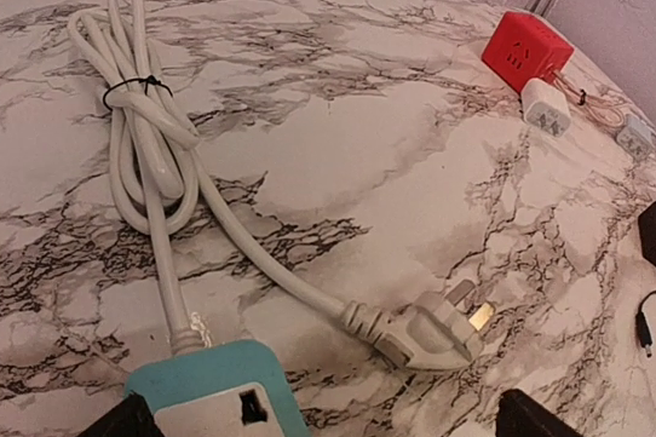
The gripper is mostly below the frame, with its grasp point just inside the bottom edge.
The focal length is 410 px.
**Question:** Where is the white plug cube @ 634,137 relative to my fingertips, in my own frame?
Options: right: 332 millimetres; up: 14 millimetres; forward: 283 millimetres | left: 332 millimetres; up: 14 millimetres; forward: 283 millimetres
**Answer:** right: 332 millimetres; up: 14 millimetres; forward: 283 millimetres

**Question:** from the fingertips, is the teal power strip @ 190,377 under 20 millimetres away
Options: Yes | No
**Answer:** No

**Question:** what's the side-to-side gap from the fingers to the white plug block @ 546,109
Options: right: 185 millimetres | left: 185 millimetres
**Answer:** right: 185 millimetres

**Question:** With 480 millimetres more along my pointing direction, would I still be short of the white plug block @ 546,109?
Options: Yes | No
**Answer:** No

**Question:** To point my fingers straight at the white plug block @ 546,109, up or down in my image?
Options: down | up
**Answer:** up

